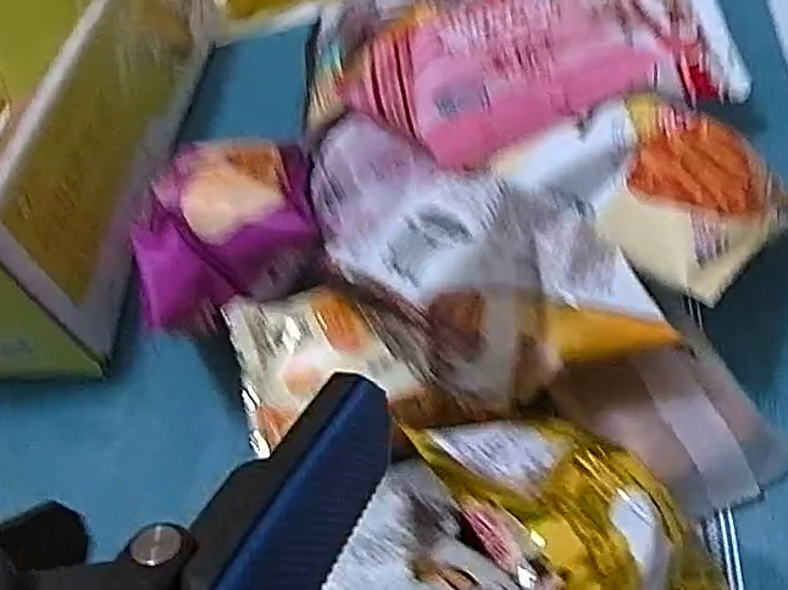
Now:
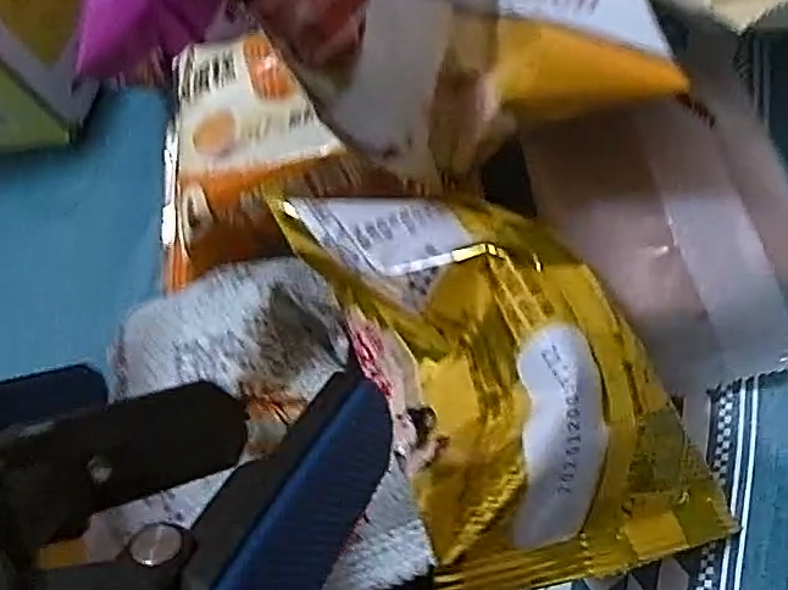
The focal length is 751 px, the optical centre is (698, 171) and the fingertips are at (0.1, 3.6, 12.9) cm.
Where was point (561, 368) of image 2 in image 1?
[643, 513]
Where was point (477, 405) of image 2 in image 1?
[581, 545]
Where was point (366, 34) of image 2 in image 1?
[484, 328]
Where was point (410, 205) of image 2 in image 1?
[499, 426]
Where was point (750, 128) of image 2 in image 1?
[703, 345]
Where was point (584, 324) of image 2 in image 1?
[644, 485]
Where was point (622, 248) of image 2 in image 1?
[633, 435]
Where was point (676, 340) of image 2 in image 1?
[678, 488]
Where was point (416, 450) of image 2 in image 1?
[541, 581]
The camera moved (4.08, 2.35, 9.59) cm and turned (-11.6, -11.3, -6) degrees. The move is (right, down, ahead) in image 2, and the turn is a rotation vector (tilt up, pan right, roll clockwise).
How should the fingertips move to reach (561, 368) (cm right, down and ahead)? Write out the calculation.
Match in image 1: (643, 513)
Lens distortion: significant, but it mostly cancels in the depth
With the camera's turn undone = (643, 513) rotated by (11.6, 11.3, 6) degrees = (765, 343)
Disparity in x = 765 - 561 = 204 px
Pixels from centre = 765 - 698 = 67 px
Depth = (focal length · move right - pixels from centre · move ahead) / disparity = (751 · 4.08 - 67 · 9.59) / 204 = (3064.08 - 642.53) / 204 = 2421.55 / 204 = 11.9 cm
Right of the camera ≈ -2.3 cm
Down from the camera ≈ 3.2 cm
Offset = (right, down, depth) - fingertips = (-2.3, 3.2, 11.9) - (0.1, 3.6, 12.9) = (-2.4, -0.4, -1.0) cm
If I closed now, would that point be between the fingertips? maybe
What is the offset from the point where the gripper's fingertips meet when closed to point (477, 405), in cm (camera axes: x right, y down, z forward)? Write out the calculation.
Match in image 1: (581, 545)
Lens distortion: significant, but it mostly cancels in the depth
With the camera's turn undone = (581, 545) rotated by (11.6, 11.3, 6) degrees = (706, 361)
Disparity in x = 706 - 477 = 229 px
Pixels from centre = 706 - 698 = 8 px
Depth = (focal length · move right - pixels from centre · move ahead) / disparity = (751 · 4.08 - 8 · 9.59) / 229 = (3064.08 - 76.72) / 229 = 2987.36 / 229 = 13.0 cm
Right of the camera ≈ -4.1 cm
Down from the camera ≈ 4.3 cm
Offset = (right, down, depth) - fingertips = (-4.1, 4.3, 13.0) - (0.1, 3.6, 12.9) = (-4.2, 0.7, 0.1) cm
If I closed now, would that point be between the fingertips? maybe
